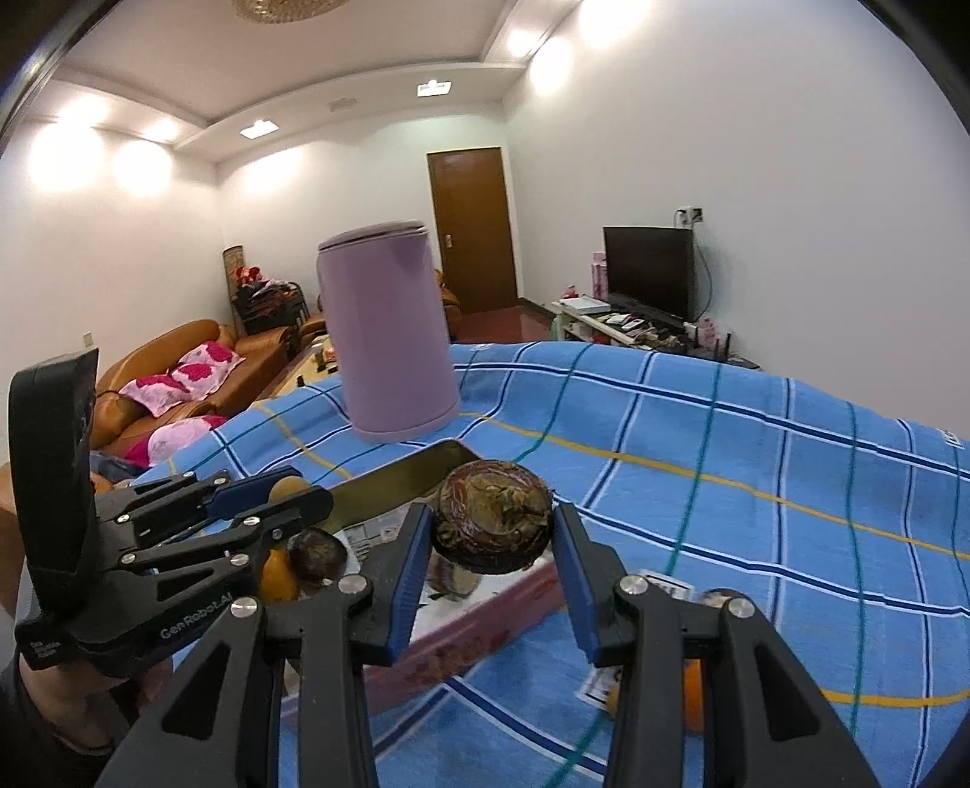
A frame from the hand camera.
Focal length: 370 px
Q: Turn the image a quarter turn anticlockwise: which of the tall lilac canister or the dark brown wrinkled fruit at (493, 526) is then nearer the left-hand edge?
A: The tall lilac canister.
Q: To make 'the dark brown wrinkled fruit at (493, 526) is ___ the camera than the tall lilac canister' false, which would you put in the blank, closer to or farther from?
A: Farther from.
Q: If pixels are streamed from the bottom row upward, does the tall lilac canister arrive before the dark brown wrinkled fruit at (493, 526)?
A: No.
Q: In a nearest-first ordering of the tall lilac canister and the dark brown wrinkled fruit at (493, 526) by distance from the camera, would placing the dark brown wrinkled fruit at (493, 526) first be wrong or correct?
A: Correct.
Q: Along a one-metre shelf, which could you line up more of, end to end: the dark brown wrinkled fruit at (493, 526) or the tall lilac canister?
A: The dark brown wrinkled fruit.
